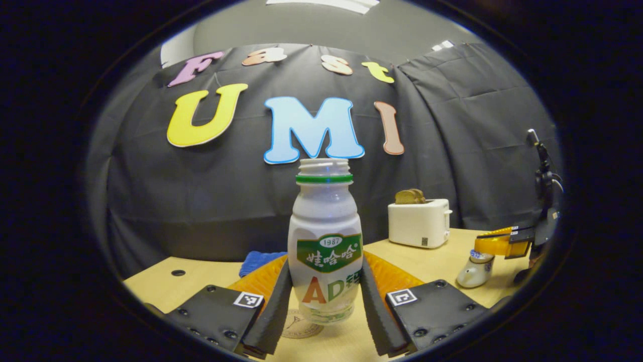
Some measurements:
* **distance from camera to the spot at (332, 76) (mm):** 664
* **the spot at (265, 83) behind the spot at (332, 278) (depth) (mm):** 447
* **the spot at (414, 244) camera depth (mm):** 442
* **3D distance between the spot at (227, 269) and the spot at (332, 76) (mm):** 1045
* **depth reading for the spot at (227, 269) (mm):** 364
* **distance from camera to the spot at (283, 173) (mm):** 508
